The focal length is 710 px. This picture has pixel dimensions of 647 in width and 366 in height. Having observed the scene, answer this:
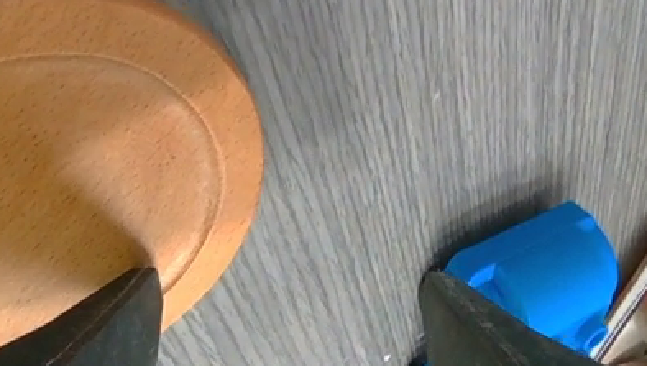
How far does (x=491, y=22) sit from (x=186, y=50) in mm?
81

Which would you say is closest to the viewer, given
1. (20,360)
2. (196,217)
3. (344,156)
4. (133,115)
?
(20,360)

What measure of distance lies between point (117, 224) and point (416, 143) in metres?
0.081

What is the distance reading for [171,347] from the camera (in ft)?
0.579

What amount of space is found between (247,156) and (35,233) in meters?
0.042

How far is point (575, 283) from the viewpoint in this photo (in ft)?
0.679

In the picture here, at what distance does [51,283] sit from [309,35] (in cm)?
7.0

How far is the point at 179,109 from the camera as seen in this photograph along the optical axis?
12.7 centimetres

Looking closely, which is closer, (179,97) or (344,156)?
(179,97)

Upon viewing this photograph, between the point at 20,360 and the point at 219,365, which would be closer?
the point at 20,360

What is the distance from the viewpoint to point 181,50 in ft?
0.396

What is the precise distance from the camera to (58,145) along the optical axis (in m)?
0.118

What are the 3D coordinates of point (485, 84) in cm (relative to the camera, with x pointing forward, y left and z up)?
(18.2, -4.1, 2.5)

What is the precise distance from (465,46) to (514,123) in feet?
0.128

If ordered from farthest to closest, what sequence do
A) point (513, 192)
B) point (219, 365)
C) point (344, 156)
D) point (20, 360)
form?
1. point (513, 192)
2. point (219, 365)
3. point (344, 156)
4. point (20, 360)

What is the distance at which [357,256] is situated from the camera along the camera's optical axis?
0.197 metres

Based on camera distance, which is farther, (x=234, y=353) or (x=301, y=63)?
(x=234, y=353)

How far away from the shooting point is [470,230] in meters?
0.220

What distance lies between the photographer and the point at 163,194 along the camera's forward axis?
0.446ft

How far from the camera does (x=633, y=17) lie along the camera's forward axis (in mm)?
200

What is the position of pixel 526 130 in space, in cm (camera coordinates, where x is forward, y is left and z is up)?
(20.5, -5.8, 1.5)

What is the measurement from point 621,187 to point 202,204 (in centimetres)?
17.5

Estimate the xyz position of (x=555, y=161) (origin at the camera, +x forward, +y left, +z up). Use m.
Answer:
(0.224, -0.072, 0.007)
